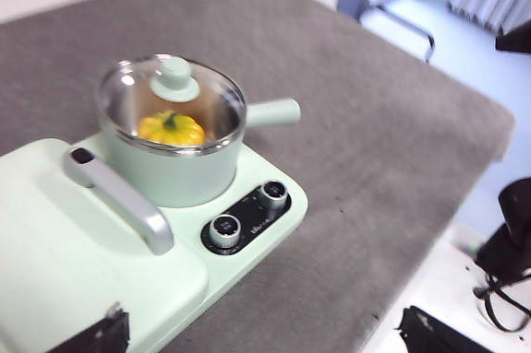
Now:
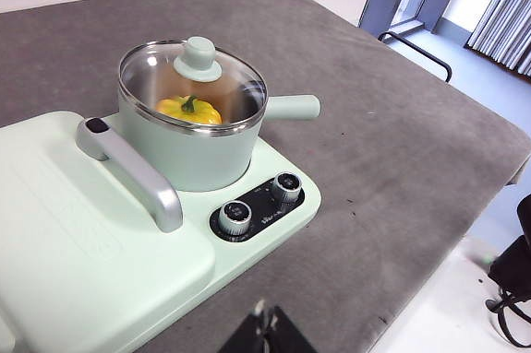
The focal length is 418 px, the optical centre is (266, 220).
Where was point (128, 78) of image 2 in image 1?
[106, 105]
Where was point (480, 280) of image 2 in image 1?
[467, 268]
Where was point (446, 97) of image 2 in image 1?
[427, 78]
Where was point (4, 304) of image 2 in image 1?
[9, 343]
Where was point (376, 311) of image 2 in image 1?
[368, 307]
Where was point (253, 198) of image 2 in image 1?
[241, 209]
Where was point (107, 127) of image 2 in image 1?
[92, 157]
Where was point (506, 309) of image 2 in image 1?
[493, 295]
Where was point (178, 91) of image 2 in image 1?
[158, 110]
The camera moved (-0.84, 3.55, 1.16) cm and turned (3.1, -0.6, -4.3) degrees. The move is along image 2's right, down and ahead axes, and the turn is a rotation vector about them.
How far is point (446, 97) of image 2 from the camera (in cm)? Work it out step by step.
Same point in image 1: (427, 78)
Lens distortion: small
Without the rotation = (427, 78) rotated by (-3.1, 0.6, 4.3) degrees = (439, 115)
Shift in y = 115 − 97 = 18 px
Pixels from centre = 115 − 220 = -105 px
Depth = (focal length × move down − pixels from centre × move ahead) / shift = (418 × 3.55 − (-105) × 1.16) / 18 = (1483.9 − (-121.8)) / 18 = 1605.7 / 18 = 89.2 cm
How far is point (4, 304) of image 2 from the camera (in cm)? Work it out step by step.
Same point in image 1: (9, 343)
Lens distortion: small
Without the rotation = (9, 343) rotated by (-3.1, 0.6, 4.3) degrees = (1, 347)
Shift in y = 347 − 304 = 43 px
Pixels from centre = 347 − 220 = 127 px
Depth = (focal length × move down − pixels from centre × move ahead) / shift = (418 × 3.55 − 127 × 1.16) / 43 = (1483.9 − 147.32) / 43 = 1336.58 / 43 = 31.1 cm
